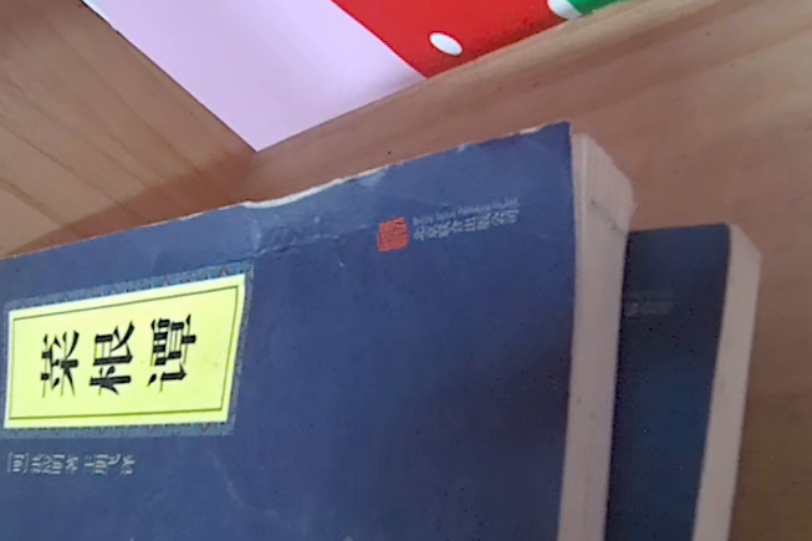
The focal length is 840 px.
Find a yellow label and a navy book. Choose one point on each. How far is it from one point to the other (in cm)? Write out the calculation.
Yellow label: pixel (115, 358), depth ≈ 18.8 cm
Navy book: pixel (687, 333), depth ≈ 12.6 cm
Offset across the image ≈ 10.7 cm
Depth offset = 18.8 - 12.6 = 6.2 cm
Straight-line distance = √(offset across the image² + depth offset²) = √(10.7² + 6.2²) = 12.4 cm
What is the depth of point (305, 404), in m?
0.150
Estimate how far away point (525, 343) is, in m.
0.123
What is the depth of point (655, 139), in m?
0.202
